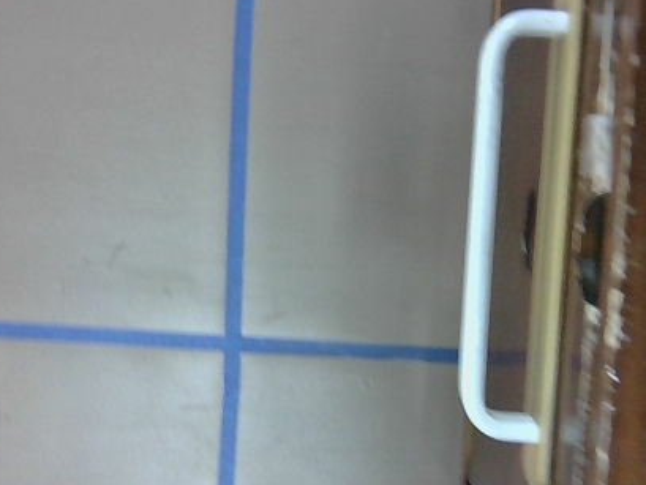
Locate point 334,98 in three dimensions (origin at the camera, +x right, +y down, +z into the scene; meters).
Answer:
(0.007, -0.085, 0.434)

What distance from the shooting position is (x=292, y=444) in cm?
45.3

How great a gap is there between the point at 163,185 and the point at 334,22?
138 mm

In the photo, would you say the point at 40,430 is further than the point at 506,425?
Yes

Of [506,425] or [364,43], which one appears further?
[364,43]

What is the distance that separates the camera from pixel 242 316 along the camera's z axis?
0.45 m

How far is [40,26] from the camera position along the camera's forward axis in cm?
43.0

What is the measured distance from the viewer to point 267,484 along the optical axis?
1.493 ft

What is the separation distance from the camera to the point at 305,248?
1.451 feet

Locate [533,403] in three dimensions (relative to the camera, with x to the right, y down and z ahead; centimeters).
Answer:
(8.4, 6.4, 28.6)

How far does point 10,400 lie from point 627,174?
37.9 centimetres

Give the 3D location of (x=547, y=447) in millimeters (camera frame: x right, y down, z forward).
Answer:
(86, 79, 276)

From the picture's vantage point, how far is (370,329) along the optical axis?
1.466 feet

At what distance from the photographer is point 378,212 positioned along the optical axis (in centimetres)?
44.0

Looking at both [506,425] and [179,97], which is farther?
[179,97]

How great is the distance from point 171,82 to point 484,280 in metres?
0.23

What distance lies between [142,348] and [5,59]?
18.4 centimetres

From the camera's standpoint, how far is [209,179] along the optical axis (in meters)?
0.44

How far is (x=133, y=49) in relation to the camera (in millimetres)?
431

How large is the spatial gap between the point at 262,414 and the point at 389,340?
0.297ft

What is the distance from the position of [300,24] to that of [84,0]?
123 mm
